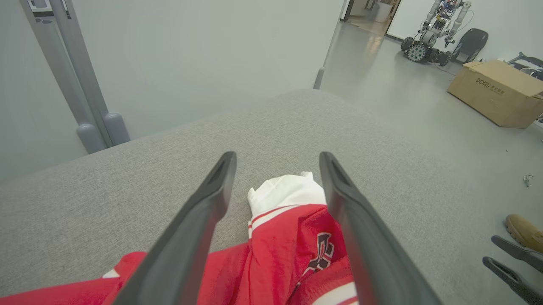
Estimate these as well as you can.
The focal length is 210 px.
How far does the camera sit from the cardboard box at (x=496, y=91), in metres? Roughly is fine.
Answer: 1.61 metres.
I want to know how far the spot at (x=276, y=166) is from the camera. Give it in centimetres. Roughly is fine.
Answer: 31 centimetres.
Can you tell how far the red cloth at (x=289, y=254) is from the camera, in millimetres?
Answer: 164 millimetres.
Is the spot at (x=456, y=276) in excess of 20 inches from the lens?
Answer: No.
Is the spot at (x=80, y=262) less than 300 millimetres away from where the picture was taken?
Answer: Yes.
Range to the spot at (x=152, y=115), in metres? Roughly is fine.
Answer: 0.62 metres.
